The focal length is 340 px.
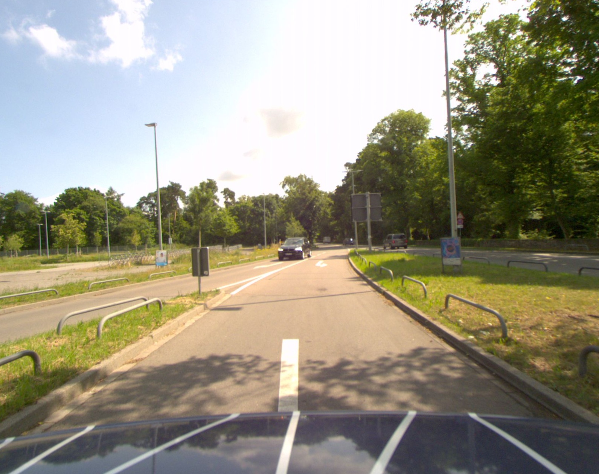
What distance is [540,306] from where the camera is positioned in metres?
6.56

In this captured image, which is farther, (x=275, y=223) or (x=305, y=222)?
(x=275, y=223)

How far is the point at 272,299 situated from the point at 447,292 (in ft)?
14.8

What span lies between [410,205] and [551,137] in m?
28.4

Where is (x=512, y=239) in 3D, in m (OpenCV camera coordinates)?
(18.27, 0.21, 29.50)

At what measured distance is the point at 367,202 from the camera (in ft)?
88.0

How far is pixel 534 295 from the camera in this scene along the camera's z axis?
760cm

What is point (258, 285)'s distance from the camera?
12.5m

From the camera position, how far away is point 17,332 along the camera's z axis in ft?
23.1

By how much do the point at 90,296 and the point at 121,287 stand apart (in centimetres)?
183

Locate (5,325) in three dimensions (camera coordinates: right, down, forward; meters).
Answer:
(-6.93, 2.07, 8.01)

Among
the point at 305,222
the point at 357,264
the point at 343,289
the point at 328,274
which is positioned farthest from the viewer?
the point at 305,222

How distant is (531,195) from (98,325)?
31.9 m

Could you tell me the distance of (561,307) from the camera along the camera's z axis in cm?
635

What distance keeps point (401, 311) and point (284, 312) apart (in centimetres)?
258

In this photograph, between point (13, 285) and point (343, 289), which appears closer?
point (343, 289)

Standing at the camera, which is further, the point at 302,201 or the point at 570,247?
the point at 302,201

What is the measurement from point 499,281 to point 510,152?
19.0 m

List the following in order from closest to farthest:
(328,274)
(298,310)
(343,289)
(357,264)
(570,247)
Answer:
(298,310) < (343,289) < (328,274) < (357,264) < (570,247)

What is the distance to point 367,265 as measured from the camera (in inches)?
664

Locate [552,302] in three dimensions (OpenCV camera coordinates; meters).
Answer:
(4.94, 1.28, 6.73)

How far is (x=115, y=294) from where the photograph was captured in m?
12.2

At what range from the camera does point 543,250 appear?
23.2 metres
